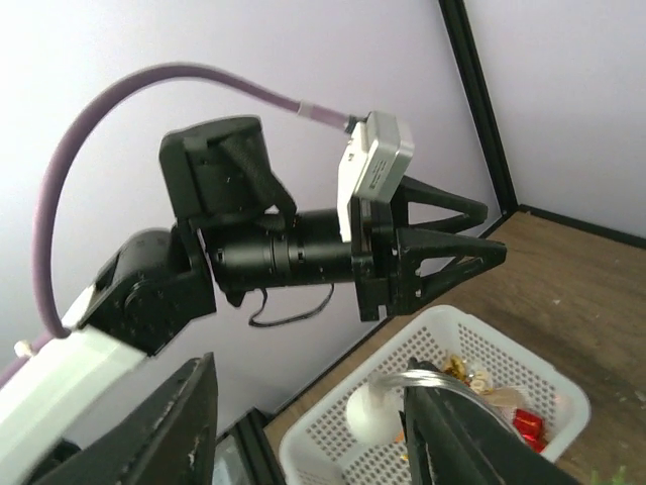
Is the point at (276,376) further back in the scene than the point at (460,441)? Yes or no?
Yes
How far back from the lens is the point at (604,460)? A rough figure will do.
Approximately 477 millimeters
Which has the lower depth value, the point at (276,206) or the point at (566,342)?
The point at (276,206)
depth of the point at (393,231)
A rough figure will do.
Approximately 254 millimeters
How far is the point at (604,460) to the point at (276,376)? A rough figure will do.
Approximately 552 millimeters
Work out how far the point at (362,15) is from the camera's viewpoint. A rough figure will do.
Approximately 644 millimeters
